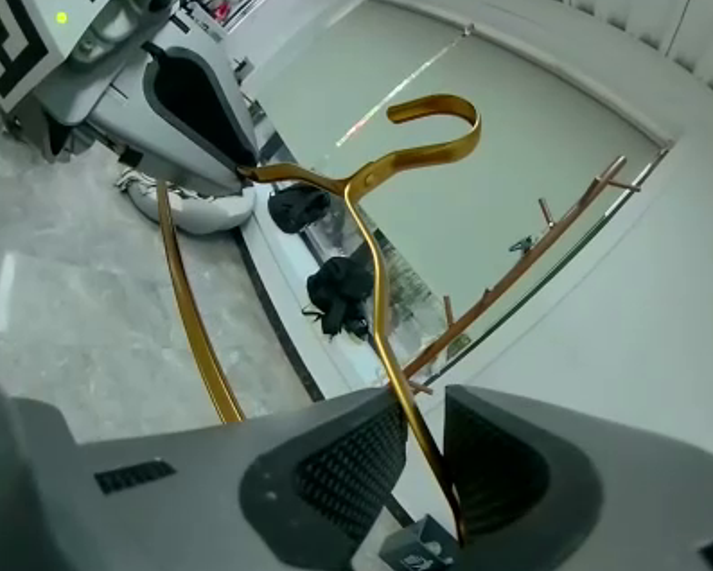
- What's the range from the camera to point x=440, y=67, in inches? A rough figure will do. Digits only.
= 62
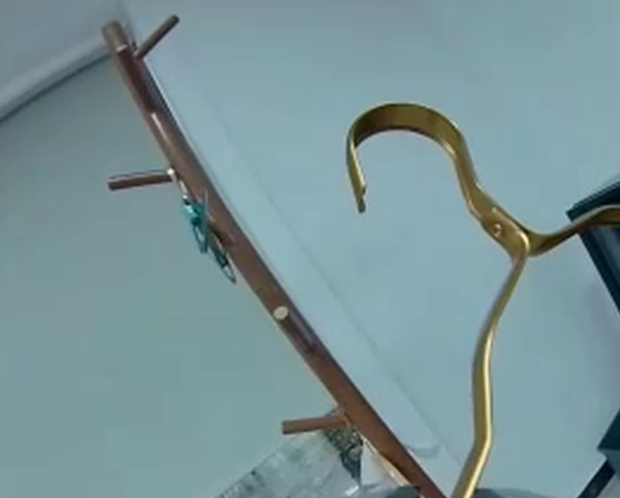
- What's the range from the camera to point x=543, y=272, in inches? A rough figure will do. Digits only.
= 43
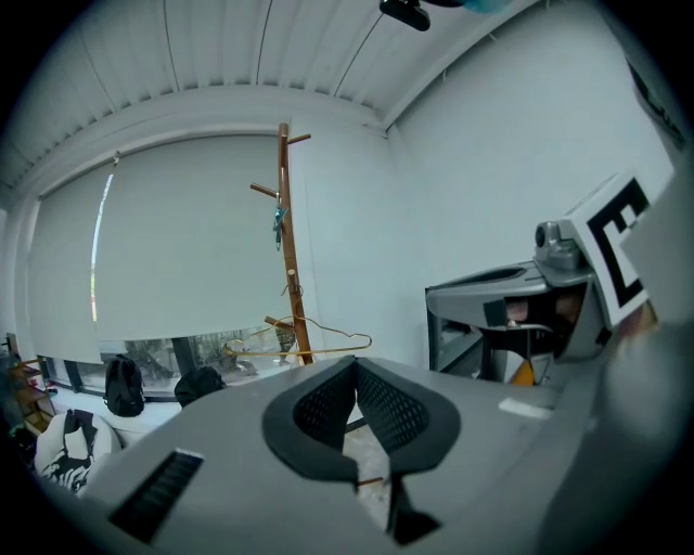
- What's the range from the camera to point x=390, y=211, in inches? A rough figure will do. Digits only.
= 51
